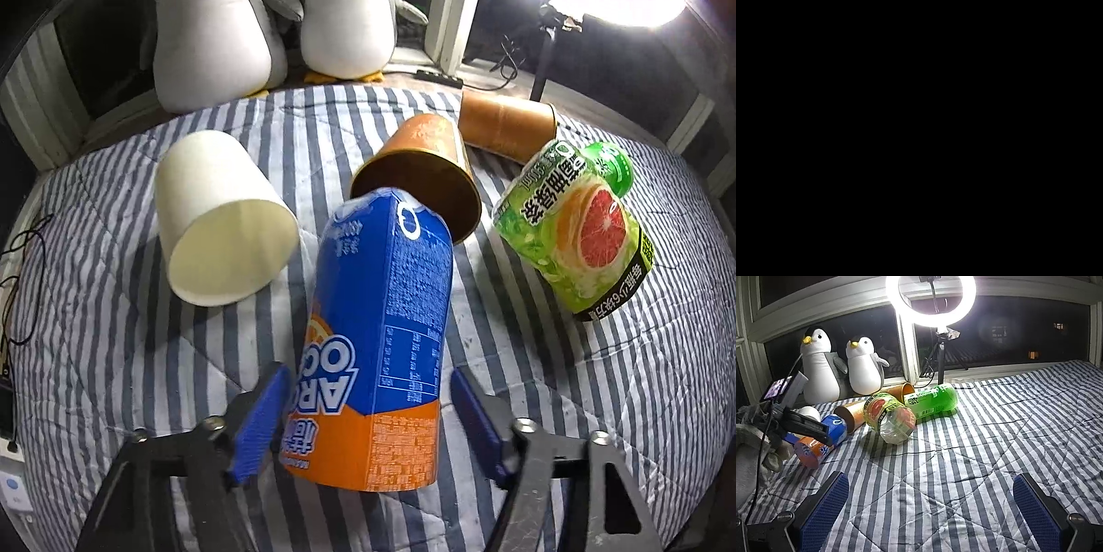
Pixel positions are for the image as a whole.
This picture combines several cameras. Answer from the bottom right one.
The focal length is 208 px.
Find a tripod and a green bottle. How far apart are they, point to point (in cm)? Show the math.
Tripod: pixel (931, 282), depth ≈ 54.6 cm
Green bottle: pixel (936, 400), depth ≈ 47.6 cm
Offset across the image ≈ 37.2 cm
Depth offset = 54.6 − 47.6 = 7.0 cm
Straight-line distance = √(offset across the image² + depth offset²) = √(37.2² + 7.0²) = 37.9 cm
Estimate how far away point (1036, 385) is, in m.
0.579
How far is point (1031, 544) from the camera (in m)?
0.183
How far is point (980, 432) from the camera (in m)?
0.412
